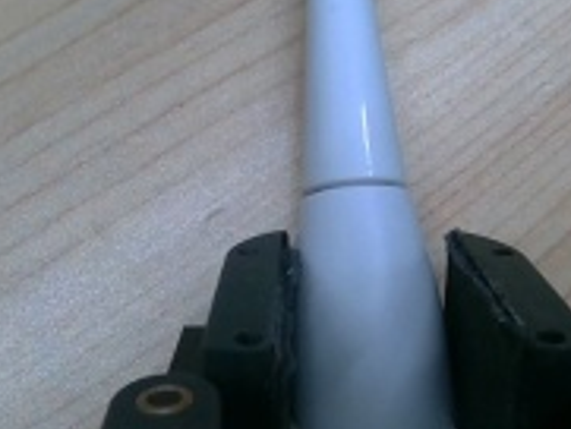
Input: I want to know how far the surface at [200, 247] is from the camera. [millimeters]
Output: 112 millimeters
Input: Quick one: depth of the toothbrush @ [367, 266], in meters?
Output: 0.088 meters
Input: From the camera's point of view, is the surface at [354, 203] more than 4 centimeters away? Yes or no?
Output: Yes
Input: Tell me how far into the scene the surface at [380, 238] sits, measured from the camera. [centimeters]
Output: 8.9 centimeters
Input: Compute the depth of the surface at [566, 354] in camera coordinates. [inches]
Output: 2.7 inches
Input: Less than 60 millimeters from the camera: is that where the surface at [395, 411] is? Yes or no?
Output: No
